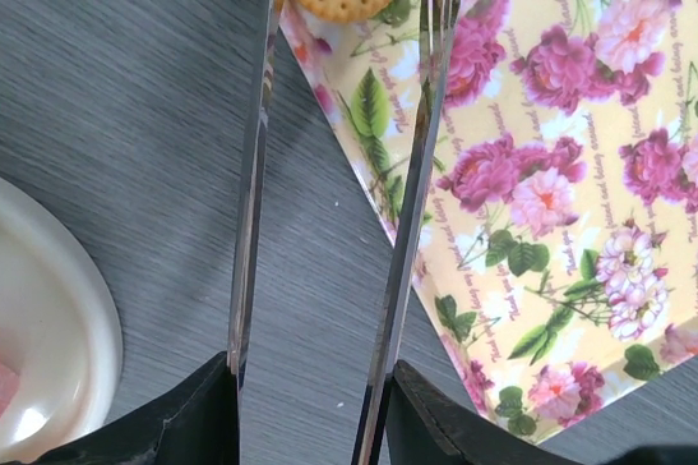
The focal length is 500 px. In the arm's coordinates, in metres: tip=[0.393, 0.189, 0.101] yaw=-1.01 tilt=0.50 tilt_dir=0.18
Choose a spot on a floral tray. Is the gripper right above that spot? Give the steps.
Floral tray: at (571, 268)
Going straight down, the gripper lands at: (276, 272)
Gap right in the image ≈ 0.149 m
Gap up in the image ≈ -0.006 m
Image right, in the arm's axes = (cos(yaw), sin(yaw)) = (cos(-1.01), sin(-1.01)) = (0.532, -0.847)
Image up, in the arm's axes = (-sin(yaw), cos(yaw)) = (0.847, 0.532)
Move = gap right · image right + gap up · image up = 0.149 · (0.532, -0.847) + (-0.006) · (0.847, 0.532) = (0.074, -0.129) m
New position = tip + move = (0.393, 0.189) + (0.074, -0.129) = (0.467, 0.060) m
Length of the move = √(0.074² + (-0.129)²) = 0.149 m
Lined up (within 0.02 m)? 0.149 ≥ 0.02, so no
